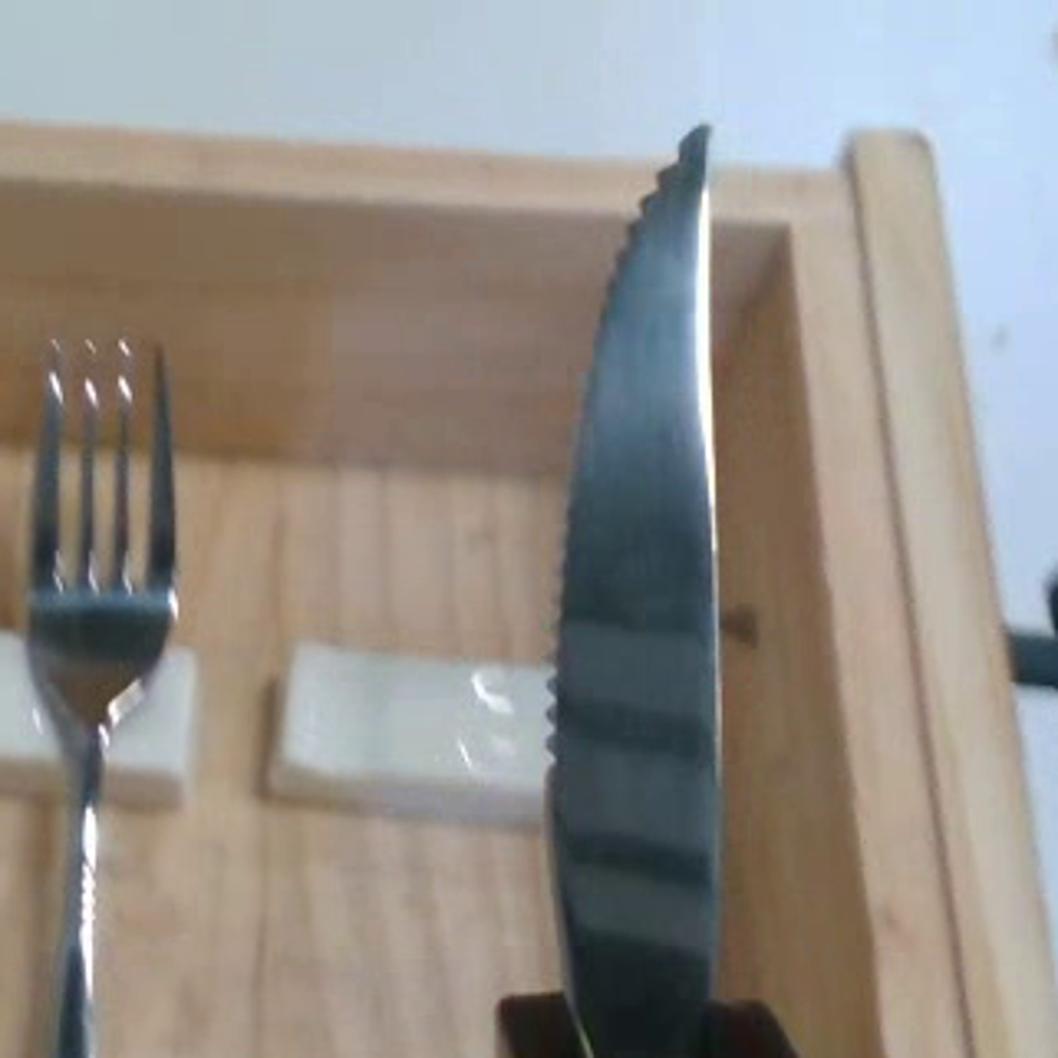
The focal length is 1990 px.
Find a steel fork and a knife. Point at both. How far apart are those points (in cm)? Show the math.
Steel fork: pixel (97, 614), depth ≈ 43.8 cm
Knife: pixel (631, 779), depth ≈ 17.9 cm
Difference in the image plane ≈ 8.1 cm
Depth difference = 43.8 - 17.9 = 25.9 cm
Straight-line distance = √(difference in the image plane² + depth difference²) = √(8.1² + 25.9²) = 27.1 cm
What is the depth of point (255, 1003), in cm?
42.7
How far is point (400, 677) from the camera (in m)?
0.446
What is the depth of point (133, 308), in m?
0.444
